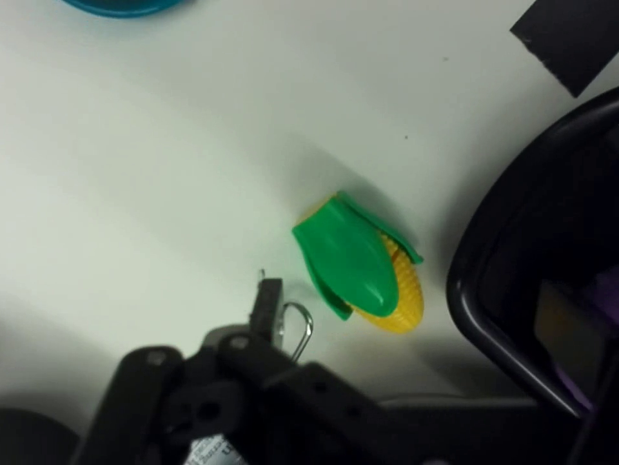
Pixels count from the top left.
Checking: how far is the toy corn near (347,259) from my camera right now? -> 20.6 cm
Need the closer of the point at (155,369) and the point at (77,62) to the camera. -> The point at (155,369)
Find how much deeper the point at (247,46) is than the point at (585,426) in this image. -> 15.5 cm
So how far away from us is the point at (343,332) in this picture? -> 25.4 cm
